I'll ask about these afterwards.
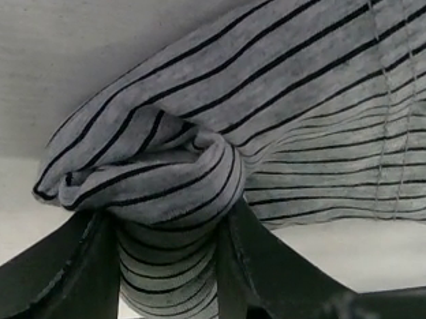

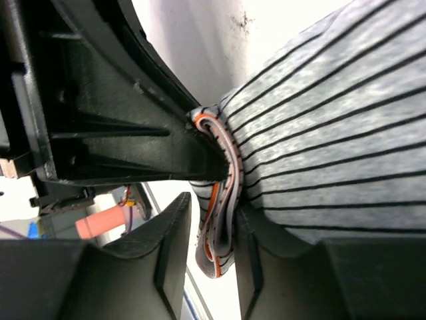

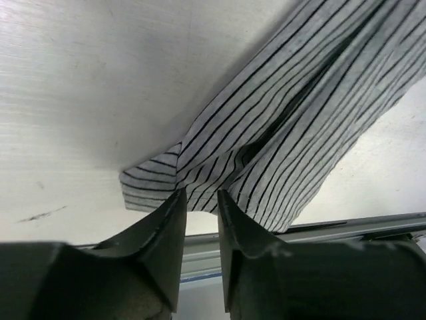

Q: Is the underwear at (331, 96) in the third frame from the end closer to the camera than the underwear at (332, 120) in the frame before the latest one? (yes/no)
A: no
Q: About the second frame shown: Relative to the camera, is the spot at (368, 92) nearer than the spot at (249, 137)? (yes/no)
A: yes
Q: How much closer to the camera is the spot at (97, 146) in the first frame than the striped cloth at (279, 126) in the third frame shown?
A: 3.4 cm
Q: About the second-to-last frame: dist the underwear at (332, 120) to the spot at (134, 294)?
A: 7.7 cm
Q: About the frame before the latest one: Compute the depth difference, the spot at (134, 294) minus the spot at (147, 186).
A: -33.3 cm
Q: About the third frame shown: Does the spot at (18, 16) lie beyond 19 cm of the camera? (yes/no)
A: no
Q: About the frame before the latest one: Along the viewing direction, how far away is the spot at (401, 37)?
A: 6.5 cm
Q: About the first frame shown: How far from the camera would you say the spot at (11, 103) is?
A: 12.2 cm
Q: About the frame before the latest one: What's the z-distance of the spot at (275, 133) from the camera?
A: 10.3 cm
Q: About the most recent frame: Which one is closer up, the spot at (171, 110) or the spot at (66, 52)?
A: the spot at (66, 52)
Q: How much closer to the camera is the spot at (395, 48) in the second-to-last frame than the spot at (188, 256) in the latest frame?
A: 19.8 cm
